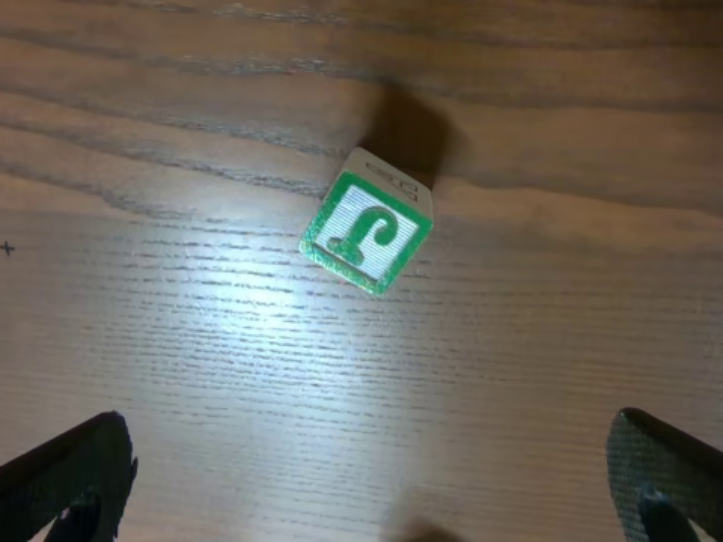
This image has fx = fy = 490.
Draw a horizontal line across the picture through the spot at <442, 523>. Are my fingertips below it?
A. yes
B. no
B

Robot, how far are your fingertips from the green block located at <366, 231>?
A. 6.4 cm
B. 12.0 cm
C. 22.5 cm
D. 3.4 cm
A

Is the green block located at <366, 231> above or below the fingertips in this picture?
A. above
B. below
A

